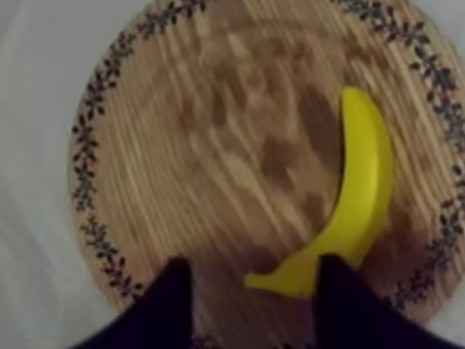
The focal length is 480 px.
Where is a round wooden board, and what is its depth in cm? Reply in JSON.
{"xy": [206, 151], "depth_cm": 37.2}
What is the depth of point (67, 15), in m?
0.437
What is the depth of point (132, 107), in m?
0.397
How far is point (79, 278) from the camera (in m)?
0.401
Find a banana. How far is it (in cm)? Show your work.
Position in the image: (349, 233)
Opposite edges: (291, 296), (383, 121)
Size in the image = √((383 - 291)² + (296 - 121)²) = 198 px
Real size ≈ 14.0 cm
Depth = focal length × real size / size in the image = 480 × 14.0 / 198 = 33.9 cm
